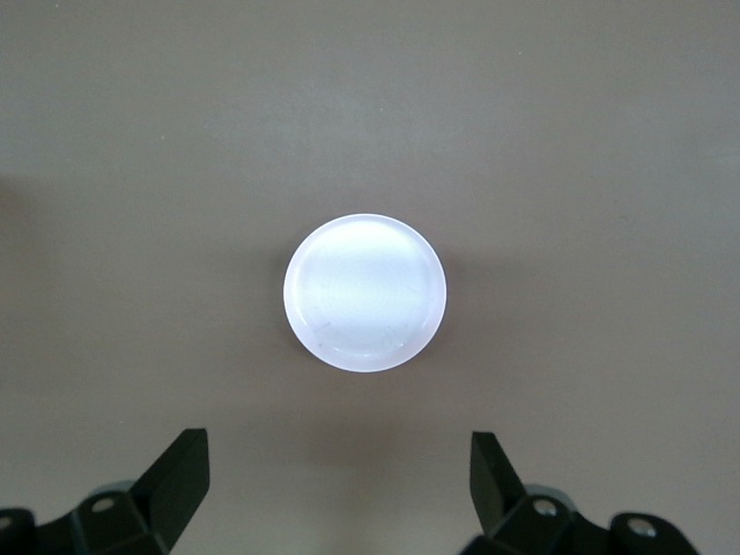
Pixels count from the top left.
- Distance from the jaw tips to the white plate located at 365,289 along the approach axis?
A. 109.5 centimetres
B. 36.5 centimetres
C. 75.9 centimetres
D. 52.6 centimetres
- B. 36.5 centimetres
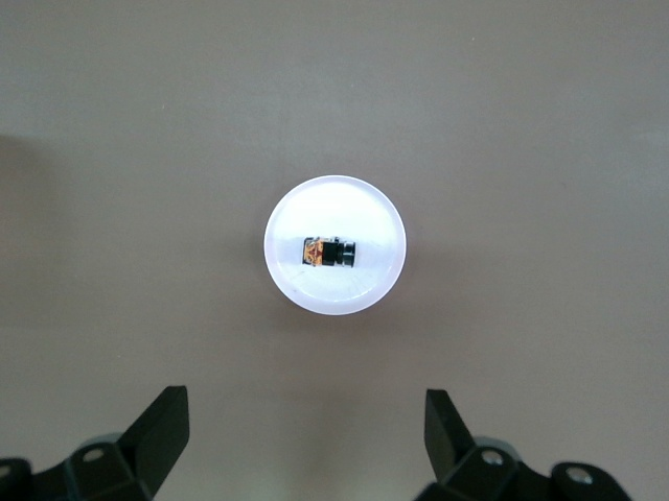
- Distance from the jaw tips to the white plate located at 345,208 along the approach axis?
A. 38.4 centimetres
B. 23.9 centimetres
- A. 38.4 centimetres
